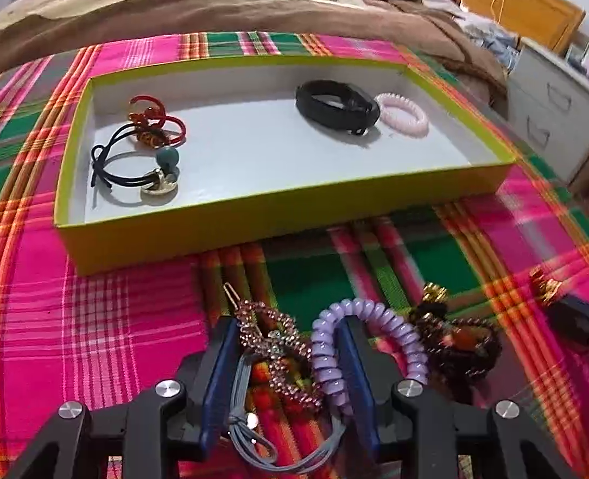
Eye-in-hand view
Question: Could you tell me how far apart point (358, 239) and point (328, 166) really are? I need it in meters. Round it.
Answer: It comes to 0.06m.

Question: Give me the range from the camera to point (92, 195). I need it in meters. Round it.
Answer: 0.16m, roughly.

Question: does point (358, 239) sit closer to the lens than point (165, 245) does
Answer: No

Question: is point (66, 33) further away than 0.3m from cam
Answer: Yes

